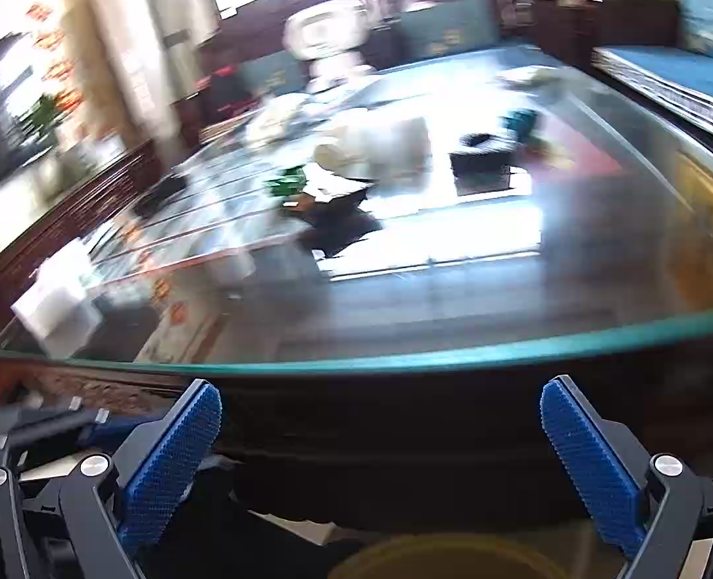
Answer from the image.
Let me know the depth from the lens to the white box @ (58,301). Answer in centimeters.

40.8 cm

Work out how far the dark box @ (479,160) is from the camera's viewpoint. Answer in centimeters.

35.9 cm

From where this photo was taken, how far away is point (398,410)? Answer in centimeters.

25.2 cm

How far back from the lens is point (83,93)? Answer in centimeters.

204.2 cm

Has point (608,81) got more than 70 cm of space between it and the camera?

yes

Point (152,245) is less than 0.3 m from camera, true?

no

